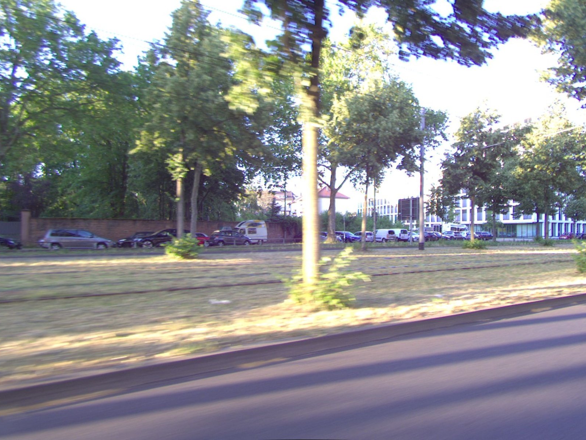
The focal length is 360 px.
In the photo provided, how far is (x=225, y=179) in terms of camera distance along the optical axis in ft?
127

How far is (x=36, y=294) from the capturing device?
715 centimetres

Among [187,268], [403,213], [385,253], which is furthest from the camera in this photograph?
[403,213]

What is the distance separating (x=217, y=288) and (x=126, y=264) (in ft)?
20.6

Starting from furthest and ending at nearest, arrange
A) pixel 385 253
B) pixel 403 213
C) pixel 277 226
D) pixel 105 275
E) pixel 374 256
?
pixel 277 226 > pixel 403 213 > pixel 385 253 > pixel 374 256 > pixel 105 275

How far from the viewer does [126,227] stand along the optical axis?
3571 cm

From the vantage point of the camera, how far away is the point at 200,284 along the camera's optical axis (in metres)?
8.49

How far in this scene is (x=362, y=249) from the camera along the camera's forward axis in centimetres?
2007

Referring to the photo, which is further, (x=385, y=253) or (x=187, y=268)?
(x=385, y=253)

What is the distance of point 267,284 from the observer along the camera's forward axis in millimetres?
8641

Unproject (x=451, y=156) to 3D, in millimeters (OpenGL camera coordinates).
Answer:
(11441, 4439, -25559)

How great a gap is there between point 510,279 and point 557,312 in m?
3.65

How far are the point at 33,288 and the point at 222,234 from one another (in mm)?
23007

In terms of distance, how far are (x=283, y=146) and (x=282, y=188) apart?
5.85 meters

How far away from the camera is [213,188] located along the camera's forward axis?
37120 mm

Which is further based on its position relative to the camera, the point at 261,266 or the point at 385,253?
the point at 385,253

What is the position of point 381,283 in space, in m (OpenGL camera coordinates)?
(2.25, -1.56, -9.07)

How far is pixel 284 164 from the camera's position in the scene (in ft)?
106

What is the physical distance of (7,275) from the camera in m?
9.76

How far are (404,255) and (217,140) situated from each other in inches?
408

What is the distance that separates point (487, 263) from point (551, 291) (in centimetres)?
718

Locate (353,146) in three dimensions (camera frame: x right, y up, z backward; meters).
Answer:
(3.31, 3.90, -19.69)

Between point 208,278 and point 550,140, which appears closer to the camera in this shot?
point 208,278
